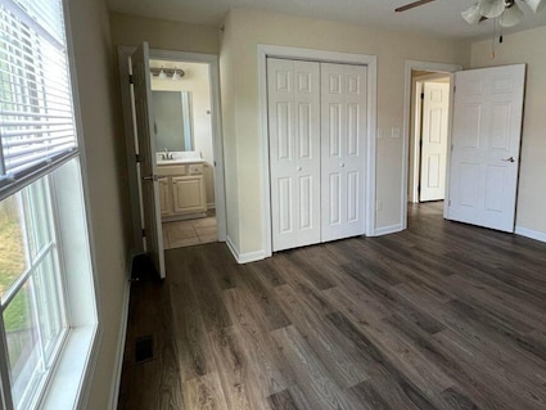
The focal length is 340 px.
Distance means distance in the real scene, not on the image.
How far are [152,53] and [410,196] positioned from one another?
4388 mm

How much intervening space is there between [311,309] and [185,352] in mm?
885

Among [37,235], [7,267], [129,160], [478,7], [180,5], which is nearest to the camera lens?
[7,267]

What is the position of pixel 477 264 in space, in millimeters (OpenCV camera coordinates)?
(2007, 573, 3109)

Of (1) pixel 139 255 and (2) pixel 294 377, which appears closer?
(2) pixel 294 377

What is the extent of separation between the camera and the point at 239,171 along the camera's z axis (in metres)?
3.38

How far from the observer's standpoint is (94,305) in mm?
1587

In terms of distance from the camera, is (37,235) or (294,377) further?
(294,377)

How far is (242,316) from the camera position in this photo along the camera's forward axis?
8.60 ft

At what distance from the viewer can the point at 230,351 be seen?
2.27 m

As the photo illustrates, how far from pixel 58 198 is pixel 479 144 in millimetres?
4313

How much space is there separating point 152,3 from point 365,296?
3.09 m

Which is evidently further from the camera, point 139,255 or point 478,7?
point 139,255

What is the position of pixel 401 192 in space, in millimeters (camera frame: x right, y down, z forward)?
(1660, -174, 4120)

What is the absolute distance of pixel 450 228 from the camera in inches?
165

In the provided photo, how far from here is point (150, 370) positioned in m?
2.18

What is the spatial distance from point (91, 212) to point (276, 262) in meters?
2.09

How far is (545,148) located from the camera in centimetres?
332

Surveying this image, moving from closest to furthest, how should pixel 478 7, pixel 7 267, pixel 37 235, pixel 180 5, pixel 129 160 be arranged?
pixel 7 267
pixel 37 235
pixel 478 7
pixel 180 5
pixel 129 160

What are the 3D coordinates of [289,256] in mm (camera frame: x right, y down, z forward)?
(213, 513, 3643)

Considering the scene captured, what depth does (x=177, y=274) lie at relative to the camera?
11.1ft

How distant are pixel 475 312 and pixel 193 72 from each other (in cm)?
469

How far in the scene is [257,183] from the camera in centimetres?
347
